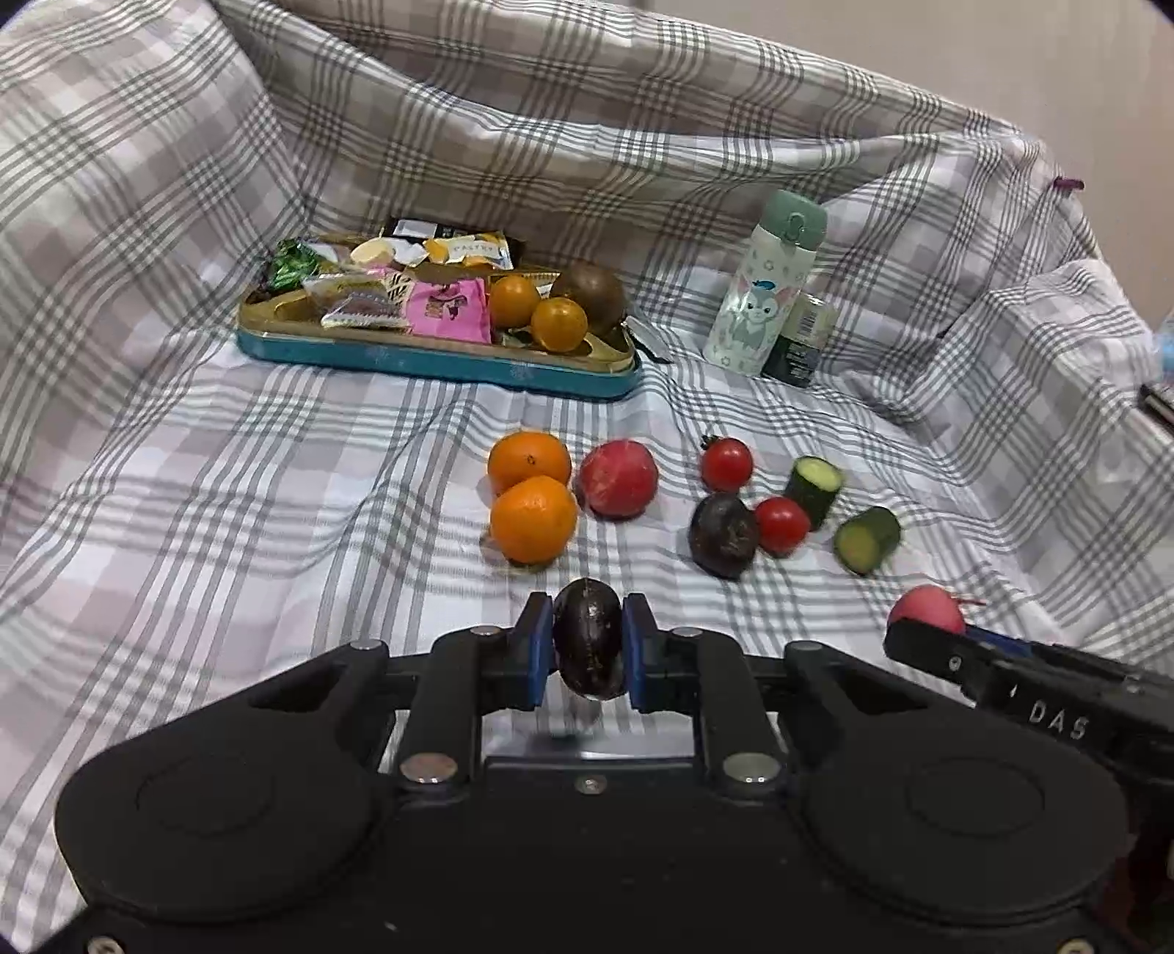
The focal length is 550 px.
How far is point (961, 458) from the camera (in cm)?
48.3
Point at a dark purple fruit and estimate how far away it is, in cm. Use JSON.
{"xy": [588, 635], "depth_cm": 14.2}
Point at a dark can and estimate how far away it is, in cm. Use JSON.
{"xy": [800, 342], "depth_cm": 51.4}
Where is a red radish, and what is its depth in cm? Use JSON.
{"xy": [618, 479], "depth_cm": 28.5}
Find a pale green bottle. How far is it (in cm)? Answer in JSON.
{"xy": [764, 287], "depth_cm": 46.9}
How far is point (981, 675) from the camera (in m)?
0.13
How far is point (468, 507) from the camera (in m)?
0.28
